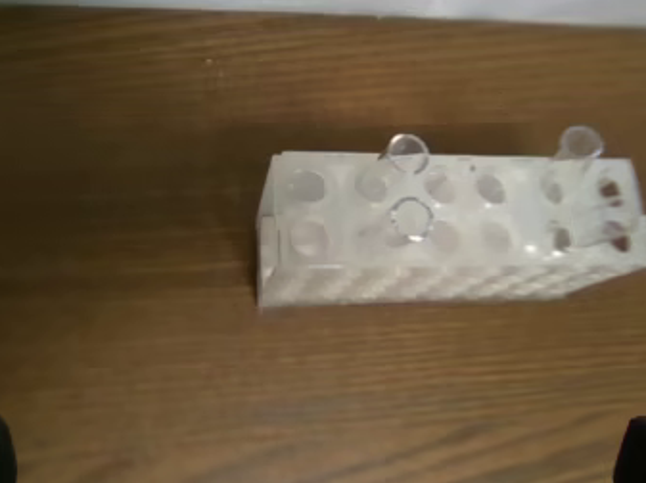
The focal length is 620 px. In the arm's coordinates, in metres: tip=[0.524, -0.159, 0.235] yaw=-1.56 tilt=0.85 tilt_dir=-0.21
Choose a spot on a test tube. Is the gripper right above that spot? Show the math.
Test tube: at (403, 161)
Spot straight below the gripper: (227, 449)
Gap right in the picture ≈ 0.062 m
Gap up in the picture ≈ 0.123 m
Picture right, in the arm's axes = (cos(yaw), sin(yaw)) = (cos(-1.56), sin(-1.56)) = (0.011, -1.000)
Picture up, in the arm's axes = (-sin(yaw), cos(yaw)) = (1.000, 0.011)
Move = gap right × picture right + gap up × picture up = 0.062 × (0.011, -1.000) + 0.123 × (1.000, 0.011) = (0.124, -0.061) m
Target = tip + move = (0.524, -0.159) + (0.124, -0.061) = (0.648, -0.220) m
Distance to move = √(0.124² + (-0.061)²) = 0.138 m
Lined up (within 0.02 m)? 0.138 ≥ 0.02, so no
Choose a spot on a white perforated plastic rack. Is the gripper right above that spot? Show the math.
White perforated plastic rack: at (403, 225)
Spot straight below the gripper: (227, 449)
Gap right in the picture ≈ 0.064 m
Gap up in the picture ≈ 0.095 m
Picture right, in the arm's axes = (cos(yaw), sin(yaw)) = (cos(-1.56), sin(-1.56)) = (0.011, -1.000)
Picture up, in the arm's axes = (-sin(yaw), cos(yaw)) = (1.000, 0.011)
Move = gap right × picture right + gap up × picture up = 0.064 × (0.011, -1.000) + 0.095 × (1.000, 0.011) = (0.096, -0.063) m
Target = tip + move = (0.524, -0.159) + (0.096, -0.063) = (0.620, -0.222) m
Distance to move = √(0.096² + (-0.063)²) = 0.115 m
Lined up (within 0.02 m)? 0.115 ≥ 0.02, so no
